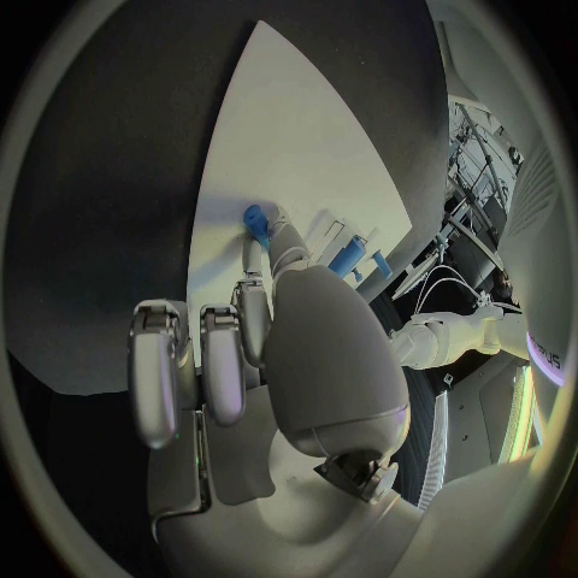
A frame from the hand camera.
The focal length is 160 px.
Q: For this image, is the camera closer to the surface at (251, 127) or not, when compared with the surface at (248, 223)?
A: Yes
Q: Can you tell if the surface at (205, 192) is closer to the camera than the surface at (397, 195)?
A: Yes
Q: How far into the scene is the surface at (176, 184), counting from the camera? A rough figure will do.
A: About 8 centimetres
Q: How far away does the surface at (319, 213) sit from the point where this was shot? A rough figure will do.
A: About 14 centimetres
Q: Not the pixel distance, the real one: how far is the surface at (319, 213) from the surface at (251, 127)? A rough figure will do.
A: About 9 centimetres
Q: Depth reading at the surface at (236, 165)? A rough figure will do.
A: About 8 centimetres
